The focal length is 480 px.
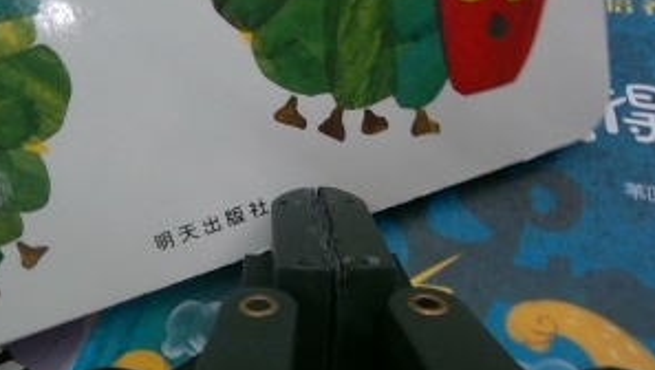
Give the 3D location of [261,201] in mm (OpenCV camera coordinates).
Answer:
(-15, 4, 107)

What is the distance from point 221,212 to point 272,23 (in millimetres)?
42

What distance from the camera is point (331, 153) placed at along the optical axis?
0.111 metres

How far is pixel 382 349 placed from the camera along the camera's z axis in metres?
0.071

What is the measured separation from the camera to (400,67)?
0.111m

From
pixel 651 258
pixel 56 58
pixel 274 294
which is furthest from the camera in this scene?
pixel 651 258

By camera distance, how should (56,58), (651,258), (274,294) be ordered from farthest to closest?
(651,258) → (56,58) → (274,294)

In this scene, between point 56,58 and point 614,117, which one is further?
point 614,117

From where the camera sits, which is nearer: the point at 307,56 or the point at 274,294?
the point at 274,294

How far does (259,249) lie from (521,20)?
8.0 centimetres

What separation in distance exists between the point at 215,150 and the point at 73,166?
29 millimetres

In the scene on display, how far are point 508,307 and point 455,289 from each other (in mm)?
11

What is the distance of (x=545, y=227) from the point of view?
0.115 metres

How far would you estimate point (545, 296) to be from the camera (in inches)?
4.17

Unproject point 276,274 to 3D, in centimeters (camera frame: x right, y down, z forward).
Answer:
(-0.8, 1.3, 7.0)

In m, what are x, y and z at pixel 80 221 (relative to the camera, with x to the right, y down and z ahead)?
(-0.052, 0.008, 0.096)

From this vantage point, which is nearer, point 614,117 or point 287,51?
point 287,51

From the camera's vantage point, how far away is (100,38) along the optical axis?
9.2cm

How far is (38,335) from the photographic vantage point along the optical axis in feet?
0.368

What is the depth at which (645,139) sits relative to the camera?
0.418ft

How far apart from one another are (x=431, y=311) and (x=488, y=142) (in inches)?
2.61

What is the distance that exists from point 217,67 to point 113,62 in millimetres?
21

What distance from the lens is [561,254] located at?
11.1 cm
